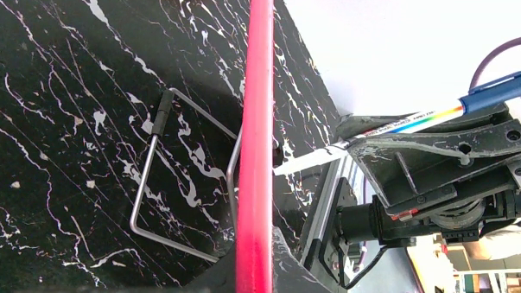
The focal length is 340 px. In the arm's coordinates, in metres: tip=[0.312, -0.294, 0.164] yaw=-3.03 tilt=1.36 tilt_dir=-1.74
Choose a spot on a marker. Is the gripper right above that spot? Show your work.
Marker: pixel (416, 121)
Spot straight below the gripper: (86, 264)
Error right in the image ≈ 0.085 m
Error up in the image ≈ 0.080 m
Image right, in the arm's axes = (cos(yaw), sin(yaw)) = (cos(-3.03), sin(-3.03)) = (-0.994, -0.111)
Image up, in the arm's axes = (-sin(yaw), cos(yaw)) = (0.111, -0.994)
Move = error right * image right + error up * image up = 0.085 * (-0.994, -0.111) + 0.080 * (0.111, -0.994) = (-0.076, -0.089) m
New position = tip + move = (0.312, -0.294) + (-0.076, -0.089) = (0.236, -0.383) m
Length of the move = sqrt((-0.076)^2 + (-0.089)^2) = 0.117 m
Lined up (within 0.02 m)? 0.117 >= 0.02, so no
